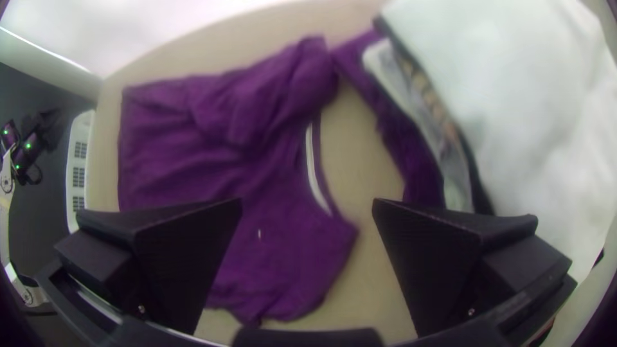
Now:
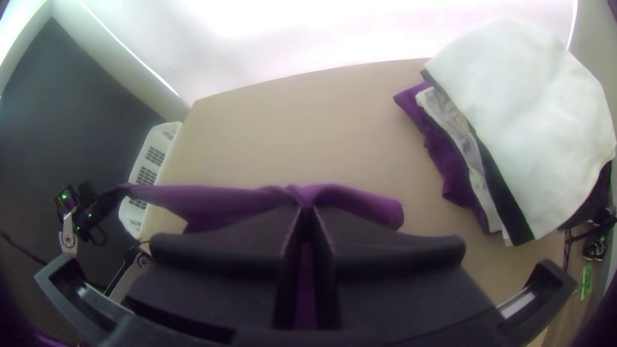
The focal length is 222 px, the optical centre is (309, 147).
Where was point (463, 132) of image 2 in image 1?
[443, 133]
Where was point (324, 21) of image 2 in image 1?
out of view
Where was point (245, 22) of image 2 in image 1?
out of view
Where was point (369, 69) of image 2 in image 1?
[293, 11]
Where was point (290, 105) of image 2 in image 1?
[192, 73]
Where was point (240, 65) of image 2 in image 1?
[144, 27]
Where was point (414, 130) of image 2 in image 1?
[360, 103]
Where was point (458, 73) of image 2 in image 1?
[451, 39]
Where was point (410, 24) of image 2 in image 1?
out of view
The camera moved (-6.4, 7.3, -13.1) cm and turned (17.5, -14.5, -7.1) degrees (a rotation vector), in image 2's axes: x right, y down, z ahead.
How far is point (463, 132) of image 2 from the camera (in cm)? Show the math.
Same point in image 1: (443, 133)
Lens distortion: too large to triangulate
Depth by eye ≈ 26.0 cm
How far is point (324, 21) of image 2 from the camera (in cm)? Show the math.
Same point in image 1: out of view, so can't triangulate
Depth by eye ≈ 57.8 cm
